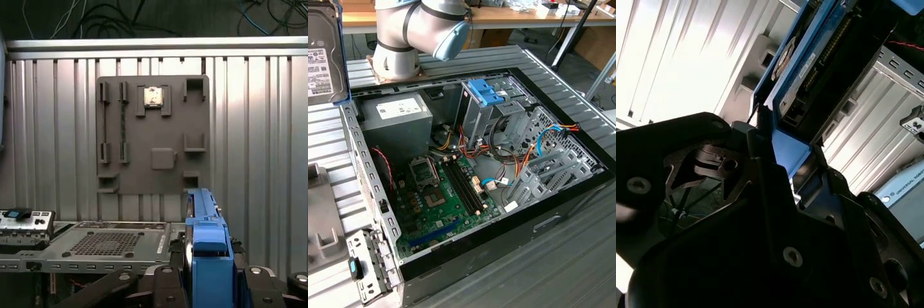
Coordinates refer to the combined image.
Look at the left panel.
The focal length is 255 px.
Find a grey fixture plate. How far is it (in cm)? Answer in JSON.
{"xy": [153, 134], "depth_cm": 46.7}
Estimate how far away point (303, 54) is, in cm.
46.7
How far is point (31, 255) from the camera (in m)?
0.318
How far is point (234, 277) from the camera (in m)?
0.122
